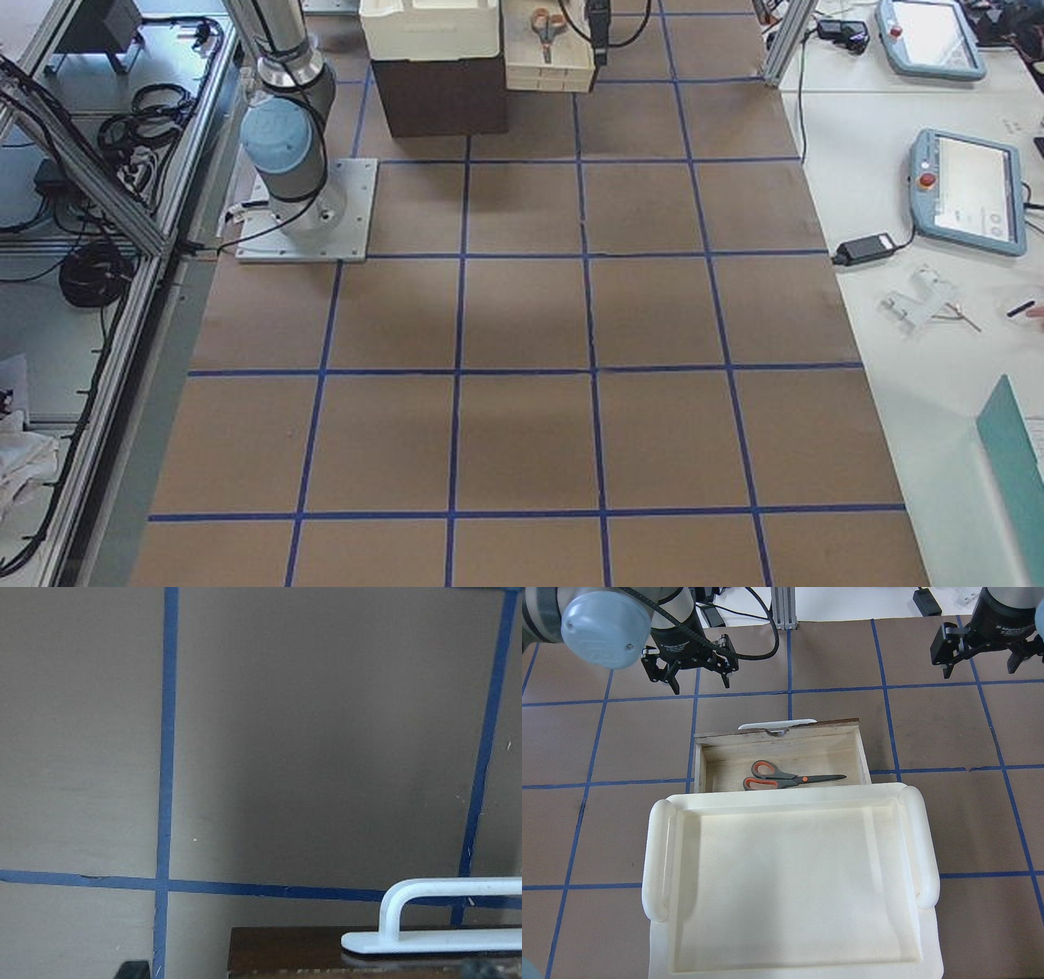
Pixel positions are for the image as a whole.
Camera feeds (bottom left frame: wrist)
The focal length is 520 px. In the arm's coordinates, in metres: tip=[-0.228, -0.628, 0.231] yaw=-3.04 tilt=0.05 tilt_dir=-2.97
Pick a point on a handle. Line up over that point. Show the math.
Handle: pixel (491, 886)
Where the gripper would land: (274, 826)
Gap right in the picture ≈ 0.108 m
Gap up in the picture ≈ -0.009 m
Picture right, in the arm's axes = (cos(yaw), sin(yaw)) = (cos(-3.04), sin(-3.04)) = (-0.995, -0.101)
Picture up, in the arm's axes = (-sin(yaw), cos(yaw)) = (0.101, -0.995)
Move = gap right · picture right + gap up · picture up = 0.108 · (-0.995, -0.101) + (-0.009) · (0.101, -0.995) = (-0.108, -0.002) m
Goal = tip + move = (-0.228, -0.628) + (-0.108, -0.002) = (-0.336, -0.630) m
Distance to move = √((-0.108)² + (-0.002)²) = 0.108 m
Lined up to begin with (within 0.02 m)? 0.108 ≥ 0.02, so no
